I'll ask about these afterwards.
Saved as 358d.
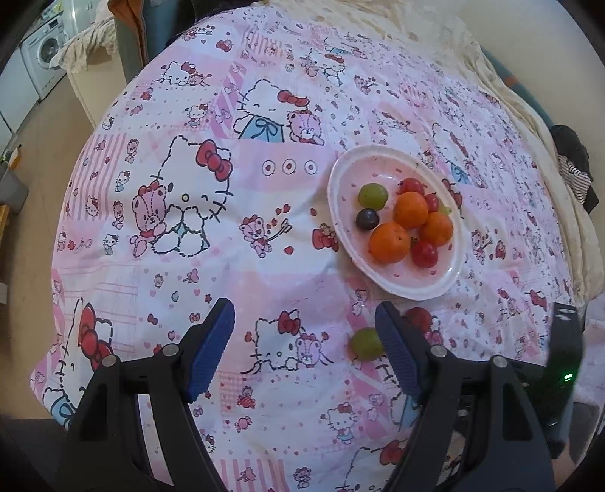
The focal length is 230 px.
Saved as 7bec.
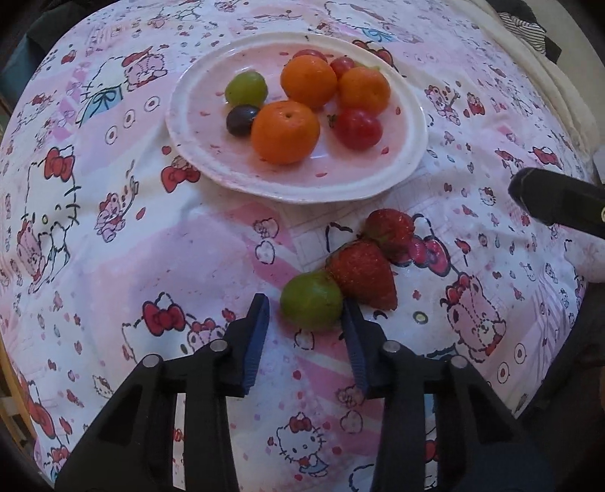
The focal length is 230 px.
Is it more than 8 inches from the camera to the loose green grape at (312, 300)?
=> nope
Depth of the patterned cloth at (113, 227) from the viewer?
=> 4.6 inches
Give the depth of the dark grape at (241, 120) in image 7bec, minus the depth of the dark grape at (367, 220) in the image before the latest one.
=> -4.0 inches
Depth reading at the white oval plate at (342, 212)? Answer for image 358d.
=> 9.5 inches
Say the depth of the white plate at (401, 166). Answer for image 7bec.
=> 5.4 inches
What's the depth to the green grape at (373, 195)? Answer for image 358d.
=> 9.7 inches
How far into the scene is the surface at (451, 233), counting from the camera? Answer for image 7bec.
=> 5.8 inches
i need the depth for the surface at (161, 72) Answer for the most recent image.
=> 5.5 inches
